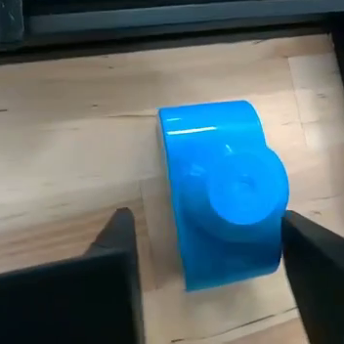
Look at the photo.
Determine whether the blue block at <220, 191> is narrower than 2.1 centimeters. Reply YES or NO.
NO
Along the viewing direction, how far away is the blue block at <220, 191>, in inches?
It's 3.2 inches away.
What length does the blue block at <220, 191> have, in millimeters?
About 58 millimeters, I think.
